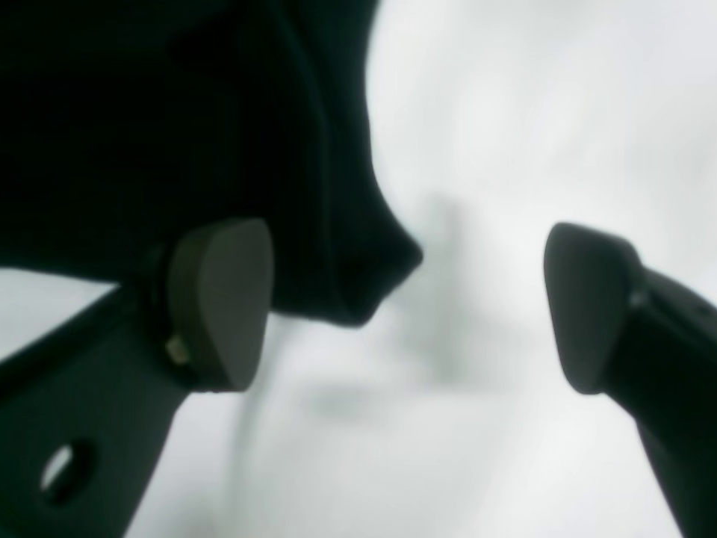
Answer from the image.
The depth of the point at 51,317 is 205 mm.
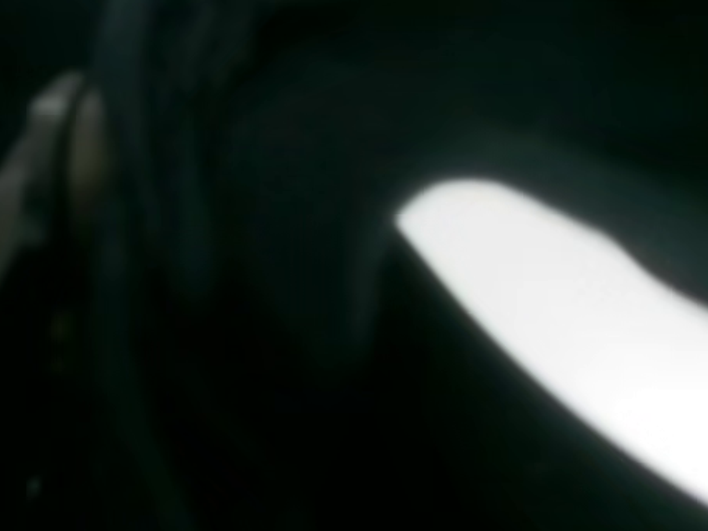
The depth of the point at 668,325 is 250 mm.
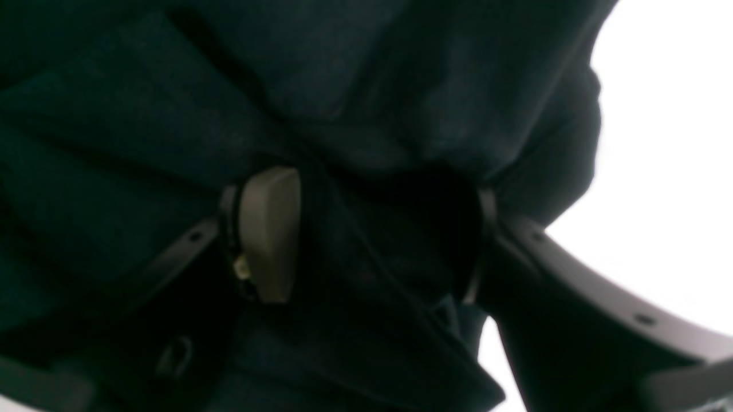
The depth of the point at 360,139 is 102 mm.
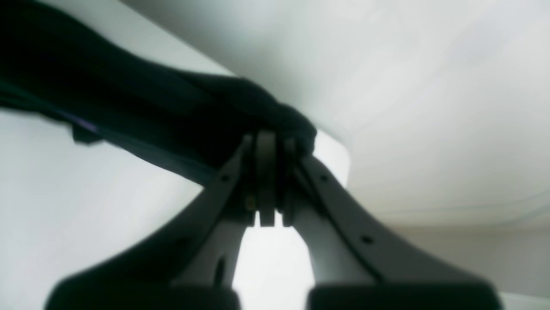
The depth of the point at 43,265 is 336 mm.
